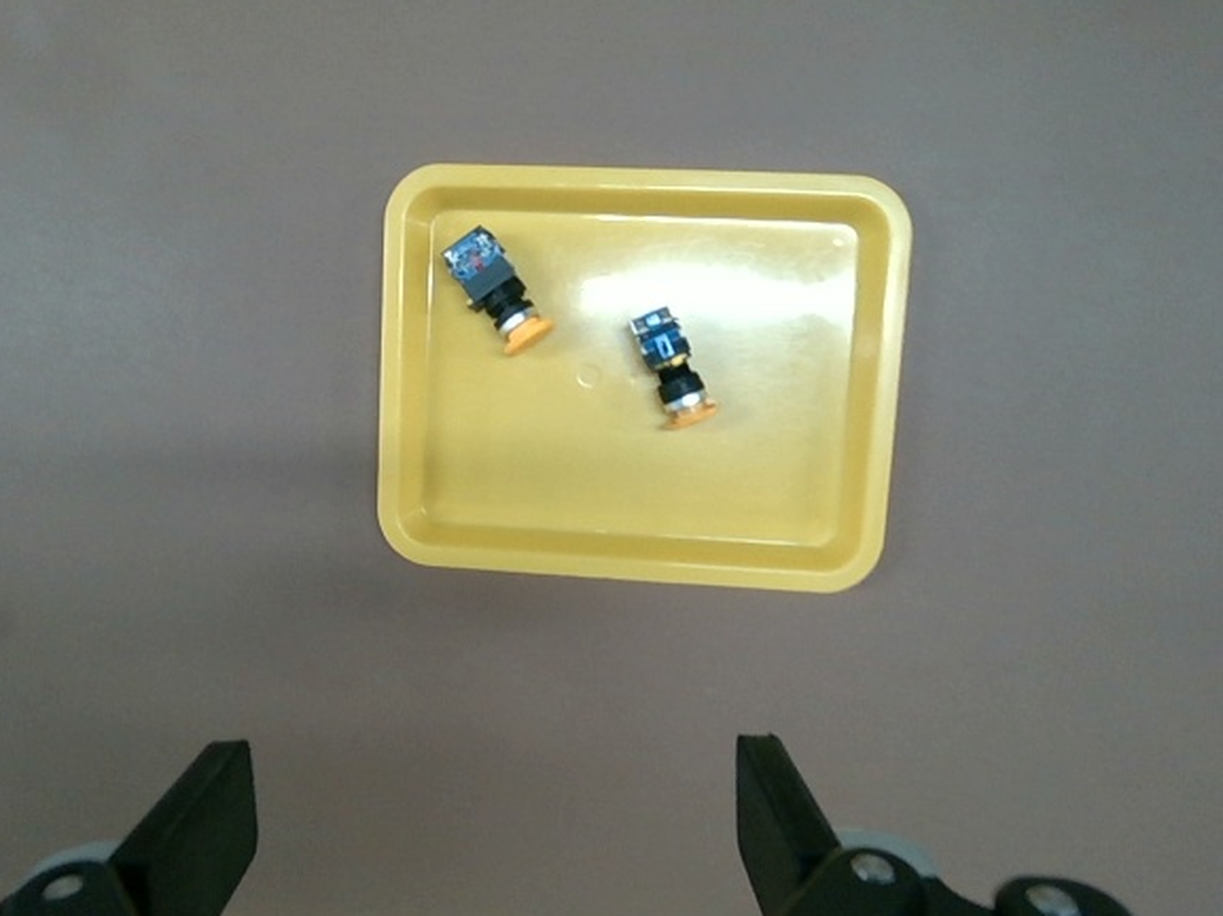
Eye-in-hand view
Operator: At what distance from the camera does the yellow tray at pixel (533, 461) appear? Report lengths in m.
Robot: Around 0.568 metres
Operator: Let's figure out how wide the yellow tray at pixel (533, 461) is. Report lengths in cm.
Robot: Around 33.1 centimetres
